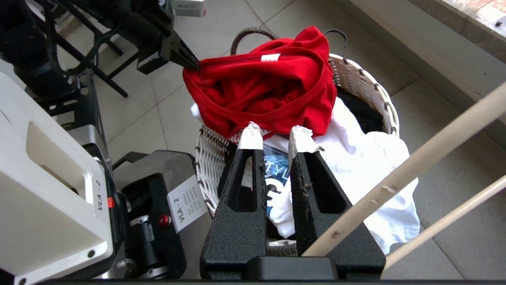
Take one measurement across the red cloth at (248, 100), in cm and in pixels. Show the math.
Actual size ≈ 22.0 cm
Endpoints: (201, 116), (332, 75)
Size in the image = √((332 − 201)² + (116 − 75)²) = 137 px
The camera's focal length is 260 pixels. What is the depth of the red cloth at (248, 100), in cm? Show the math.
Depth = focal length × actual size / size in the image = 260 × 22.0 / 137 = 41.8 cm
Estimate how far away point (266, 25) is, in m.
1.09
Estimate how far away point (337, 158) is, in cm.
36.6
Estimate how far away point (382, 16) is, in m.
0.70
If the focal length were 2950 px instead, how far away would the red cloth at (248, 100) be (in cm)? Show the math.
Depth = focal length × actual size / size in the image = 2950 × 22.0 / 137 = 473.7 cm
